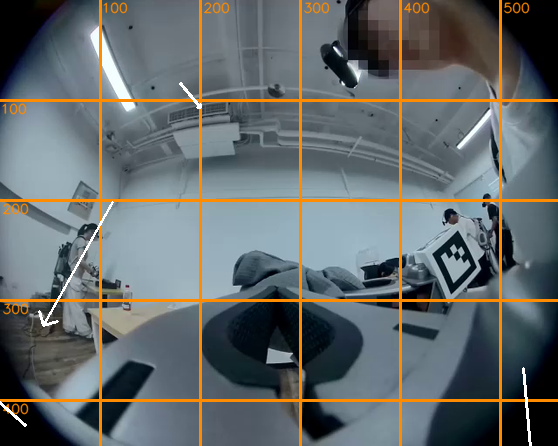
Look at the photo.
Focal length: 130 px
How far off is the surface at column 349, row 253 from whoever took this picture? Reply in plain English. That's 1.62 metres.
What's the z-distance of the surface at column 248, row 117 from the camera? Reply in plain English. It's roughly 1.63 metres from the lens.
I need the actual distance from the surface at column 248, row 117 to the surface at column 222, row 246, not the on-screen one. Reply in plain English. Roughly 1.90 metres.
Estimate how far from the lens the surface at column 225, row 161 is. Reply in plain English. 2.13 metres.
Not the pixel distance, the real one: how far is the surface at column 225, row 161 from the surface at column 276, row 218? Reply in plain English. Close to 1.43 metres.
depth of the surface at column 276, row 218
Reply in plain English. Its depth is about 1.75 metres.
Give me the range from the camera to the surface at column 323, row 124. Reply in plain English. 1.77 metres, roughly.
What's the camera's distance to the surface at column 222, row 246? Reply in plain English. It's 1.57 metres away.
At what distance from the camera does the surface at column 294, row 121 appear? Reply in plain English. The surface at column 294, row 121 sits about 1.84 metres away.
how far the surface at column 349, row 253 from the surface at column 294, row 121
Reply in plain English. About 2.20 metres apart.
